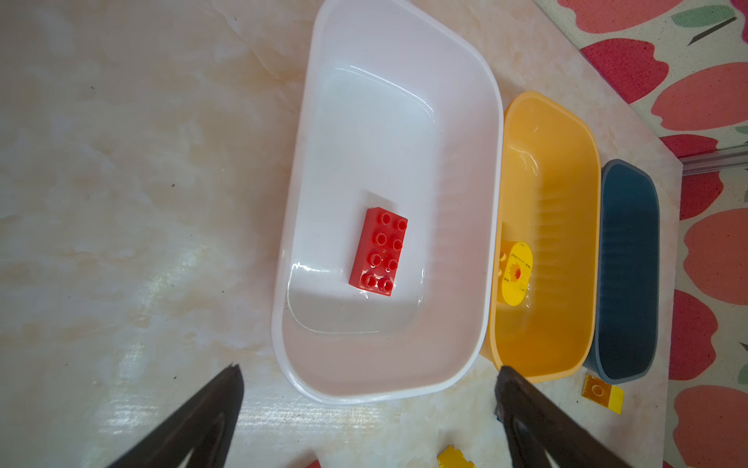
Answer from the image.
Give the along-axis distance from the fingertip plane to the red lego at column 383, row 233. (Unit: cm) The red lego at column 383, row 233: 13.1 centimeters.
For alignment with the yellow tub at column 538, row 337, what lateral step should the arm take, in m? Should be 0.200 meters to the right.
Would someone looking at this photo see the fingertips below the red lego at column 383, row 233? Yep.
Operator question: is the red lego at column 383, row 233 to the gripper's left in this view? Nope.
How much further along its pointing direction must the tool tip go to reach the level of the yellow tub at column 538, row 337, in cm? That'd be 15.5 centimeters.
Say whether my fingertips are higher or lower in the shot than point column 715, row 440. In the shot, the fingertips appear higher than point column 715, row 440.
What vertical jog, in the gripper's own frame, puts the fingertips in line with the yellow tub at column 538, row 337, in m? Move the gripper 0.152 meters down.
